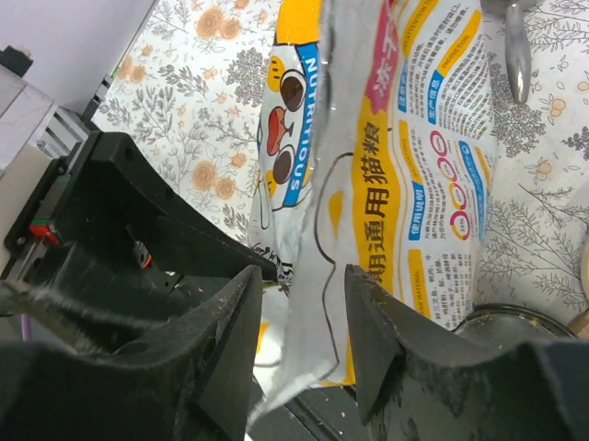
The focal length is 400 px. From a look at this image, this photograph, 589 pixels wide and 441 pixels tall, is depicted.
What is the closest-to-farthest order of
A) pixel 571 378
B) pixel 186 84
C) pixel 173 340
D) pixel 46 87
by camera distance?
pixel 571 378
pixel 173 340
pixel 186 84
pixel 46 87

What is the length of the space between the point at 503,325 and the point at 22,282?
1.102ft

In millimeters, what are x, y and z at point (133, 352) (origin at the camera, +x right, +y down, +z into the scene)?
(-29, 24, 73)

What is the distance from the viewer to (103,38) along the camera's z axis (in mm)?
675

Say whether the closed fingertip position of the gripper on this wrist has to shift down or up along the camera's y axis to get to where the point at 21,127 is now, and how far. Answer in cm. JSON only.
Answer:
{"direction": "up", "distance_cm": 5.0}

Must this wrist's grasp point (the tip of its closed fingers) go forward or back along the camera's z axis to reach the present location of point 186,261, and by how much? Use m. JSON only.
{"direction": "forward", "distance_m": 0.088}

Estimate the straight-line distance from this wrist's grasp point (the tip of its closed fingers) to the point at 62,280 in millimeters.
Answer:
91

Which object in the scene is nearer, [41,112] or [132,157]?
[41,112]

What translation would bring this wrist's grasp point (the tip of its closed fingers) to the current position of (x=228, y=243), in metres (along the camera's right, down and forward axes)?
(-0.040, -0.007, 0.078)

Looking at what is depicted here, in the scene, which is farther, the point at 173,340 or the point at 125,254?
the point at 125,254

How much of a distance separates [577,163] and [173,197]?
0.341 m

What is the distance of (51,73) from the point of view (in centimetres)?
65.9

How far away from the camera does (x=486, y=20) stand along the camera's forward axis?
39.2cm

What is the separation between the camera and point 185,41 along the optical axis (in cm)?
57.7

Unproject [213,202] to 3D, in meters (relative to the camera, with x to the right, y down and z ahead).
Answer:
(-0.103, -0.023, 0.514)

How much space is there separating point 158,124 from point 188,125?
56 millimetres

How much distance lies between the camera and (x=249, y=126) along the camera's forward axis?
50.5cm

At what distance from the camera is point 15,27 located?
0.586m

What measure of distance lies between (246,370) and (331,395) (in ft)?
1.100

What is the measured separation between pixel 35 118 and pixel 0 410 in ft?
0.427

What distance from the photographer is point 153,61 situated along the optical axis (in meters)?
0.602

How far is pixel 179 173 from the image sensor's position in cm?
54.8

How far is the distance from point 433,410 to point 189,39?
0.617m

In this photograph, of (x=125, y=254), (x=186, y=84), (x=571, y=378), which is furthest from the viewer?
(x=186, y=84)

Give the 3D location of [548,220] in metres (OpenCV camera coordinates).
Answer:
(0.226, 0.000, 0.345)

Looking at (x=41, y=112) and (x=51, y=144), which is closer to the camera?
(x=41, y=112)

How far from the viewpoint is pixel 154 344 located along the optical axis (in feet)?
0.252
